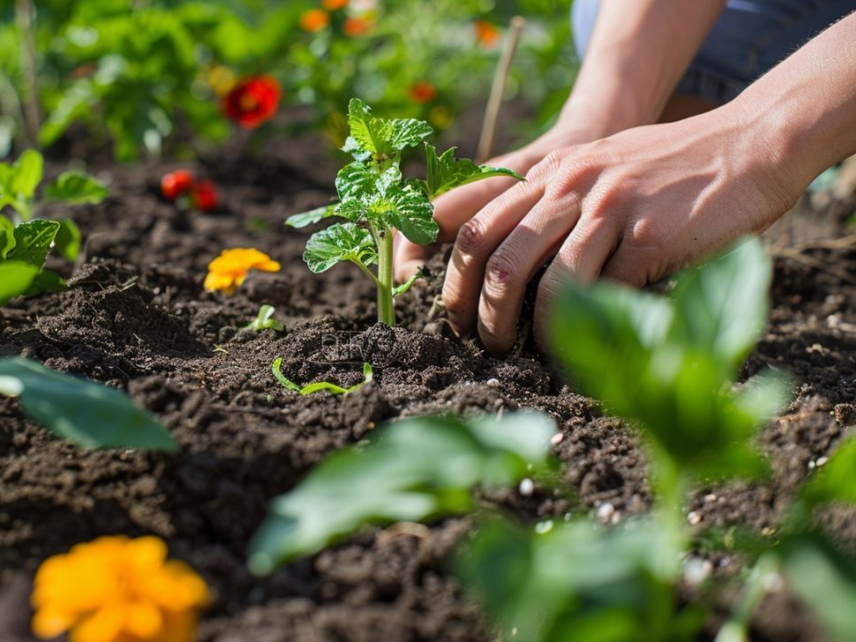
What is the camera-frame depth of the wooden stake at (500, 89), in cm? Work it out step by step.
Opposite edges: (517, 15), (480, 163)
Real size across the line of sight ≈ 9.8 cm
Size in the image = √((517 - 480)² + (163 - 15)²) = 153 px
Focal length ≈ 1770 px
Depth = focal length · real size / size in the image = 1770 · 9.8 / 153 = 113.4 cm
